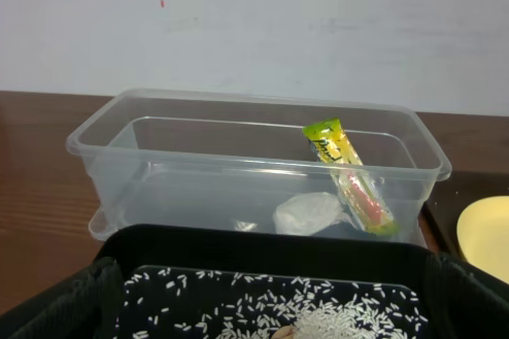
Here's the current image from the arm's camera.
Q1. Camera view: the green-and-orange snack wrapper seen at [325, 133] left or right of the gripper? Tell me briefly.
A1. Looks like right.

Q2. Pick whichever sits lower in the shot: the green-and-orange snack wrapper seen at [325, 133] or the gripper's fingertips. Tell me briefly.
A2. In the shot, the gripper's fingertips appear lower than the green-and-orange snack wrapper seen at [325, 133].

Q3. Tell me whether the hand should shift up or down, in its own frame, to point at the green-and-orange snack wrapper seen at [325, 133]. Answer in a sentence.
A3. You'd move down.

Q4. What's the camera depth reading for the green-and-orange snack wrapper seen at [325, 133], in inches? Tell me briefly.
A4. 13.5 inches from the camera.

